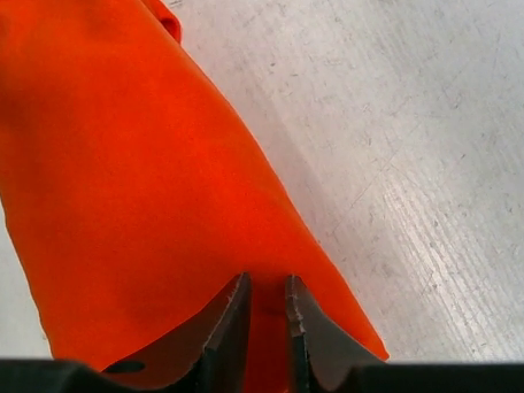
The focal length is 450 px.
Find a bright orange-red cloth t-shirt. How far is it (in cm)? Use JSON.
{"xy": [143, 195], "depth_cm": 15.4}
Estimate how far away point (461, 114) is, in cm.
19.1
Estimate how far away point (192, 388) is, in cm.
6.1
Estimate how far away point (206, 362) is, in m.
0.079
